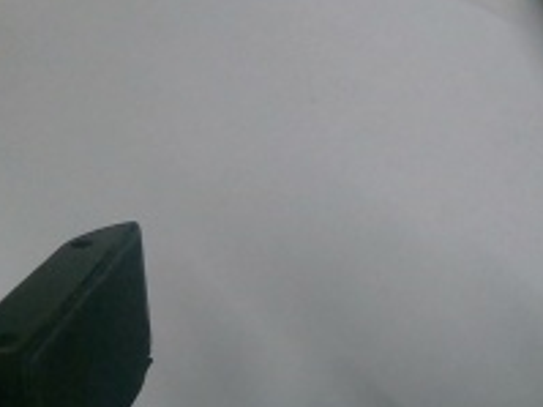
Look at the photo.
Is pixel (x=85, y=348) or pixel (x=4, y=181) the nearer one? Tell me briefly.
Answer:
Closer: pixel (x=85, y=348)
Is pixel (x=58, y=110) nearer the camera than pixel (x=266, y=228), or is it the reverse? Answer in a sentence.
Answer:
Pixel (x=266, y=228) is the nearer one.
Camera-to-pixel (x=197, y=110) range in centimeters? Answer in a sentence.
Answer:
It's about 19.7cm away.
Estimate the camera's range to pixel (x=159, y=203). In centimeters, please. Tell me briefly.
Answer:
Roughly 17.5cm from the viewpoint.
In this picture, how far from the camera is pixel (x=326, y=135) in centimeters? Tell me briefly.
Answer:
Maybe 18.7cm.
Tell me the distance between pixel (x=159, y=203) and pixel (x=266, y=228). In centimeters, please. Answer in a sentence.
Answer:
It comes to 3.3cm.
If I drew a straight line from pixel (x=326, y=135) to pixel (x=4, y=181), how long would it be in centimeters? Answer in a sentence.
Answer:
The distance is about 9.8cm.
